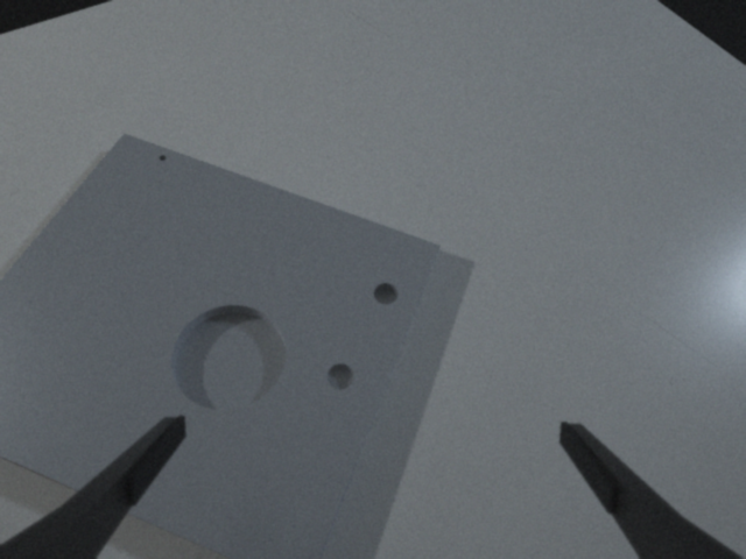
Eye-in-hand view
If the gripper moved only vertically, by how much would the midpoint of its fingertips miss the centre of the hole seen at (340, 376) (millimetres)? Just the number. 51
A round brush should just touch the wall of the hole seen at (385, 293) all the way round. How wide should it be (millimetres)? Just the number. 12
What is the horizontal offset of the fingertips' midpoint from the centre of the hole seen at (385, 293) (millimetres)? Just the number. 97
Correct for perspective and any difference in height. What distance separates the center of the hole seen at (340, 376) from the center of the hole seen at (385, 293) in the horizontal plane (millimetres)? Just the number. 50
